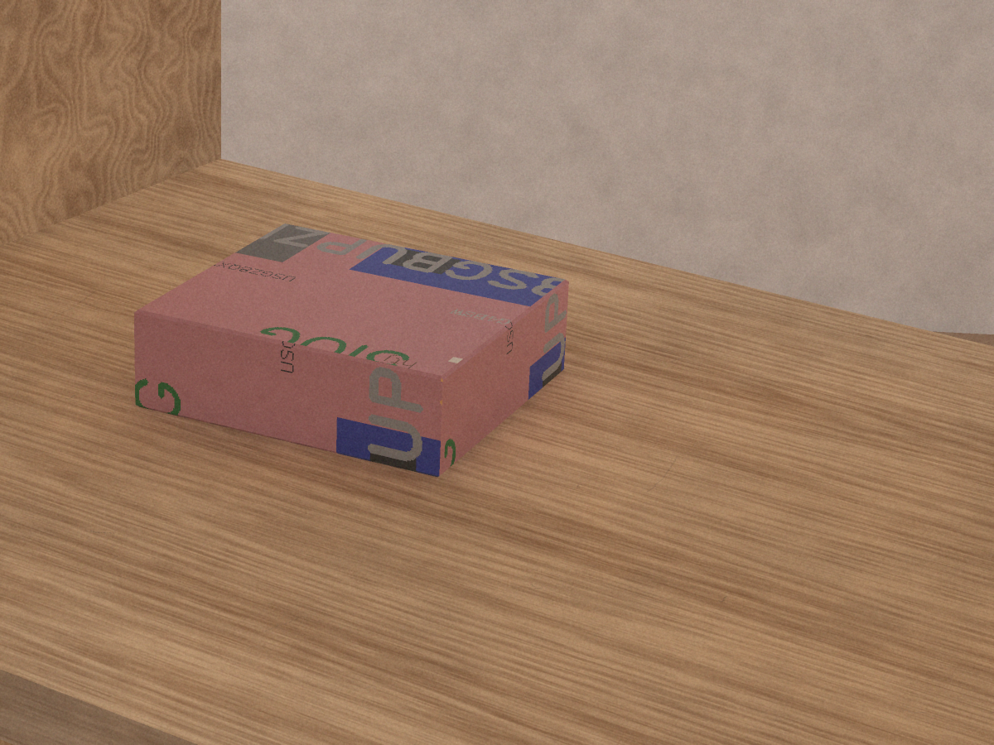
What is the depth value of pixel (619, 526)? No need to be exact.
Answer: Approximately 23 inches.
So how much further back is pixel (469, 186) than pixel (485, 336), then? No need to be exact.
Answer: Approximately 111 inches.
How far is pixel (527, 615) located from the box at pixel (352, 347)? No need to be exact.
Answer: Approximately 4 inches.
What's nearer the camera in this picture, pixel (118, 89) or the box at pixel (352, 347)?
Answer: The box at pixel (352, 347).
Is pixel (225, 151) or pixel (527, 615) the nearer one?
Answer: Pixel (527, 615).
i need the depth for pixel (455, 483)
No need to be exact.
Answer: Approximately 24 inches.
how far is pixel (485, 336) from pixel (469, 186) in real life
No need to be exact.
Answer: Approximately 112 inches.
